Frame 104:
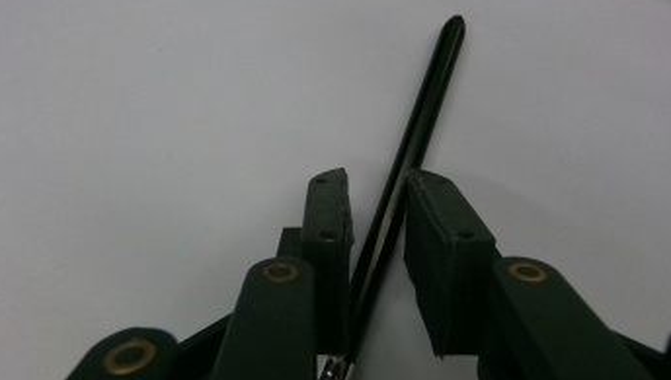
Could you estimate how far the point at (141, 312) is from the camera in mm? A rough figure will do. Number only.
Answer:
108
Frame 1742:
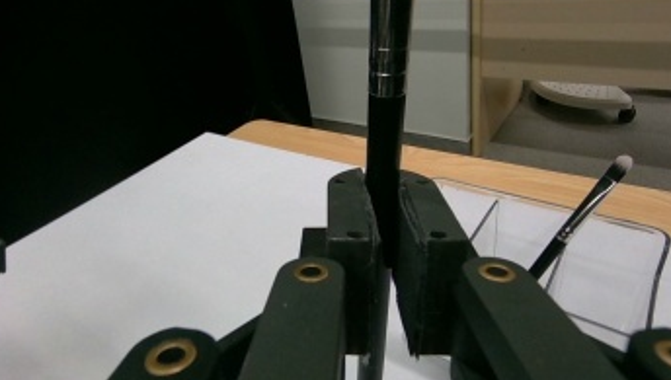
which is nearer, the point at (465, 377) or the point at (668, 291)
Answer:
point at (465, 377)
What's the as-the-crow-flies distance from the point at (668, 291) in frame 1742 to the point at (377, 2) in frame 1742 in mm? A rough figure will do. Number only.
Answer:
330
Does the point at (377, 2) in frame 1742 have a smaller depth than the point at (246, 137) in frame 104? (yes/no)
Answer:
Yes
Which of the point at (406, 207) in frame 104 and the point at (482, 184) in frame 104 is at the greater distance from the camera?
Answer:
point at (482, 184) in frame 104
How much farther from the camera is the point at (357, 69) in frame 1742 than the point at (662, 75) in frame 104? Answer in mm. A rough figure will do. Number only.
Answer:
1546
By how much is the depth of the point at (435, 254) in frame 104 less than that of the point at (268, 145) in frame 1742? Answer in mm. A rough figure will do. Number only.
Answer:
552
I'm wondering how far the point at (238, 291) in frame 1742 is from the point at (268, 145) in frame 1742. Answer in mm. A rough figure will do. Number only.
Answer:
307
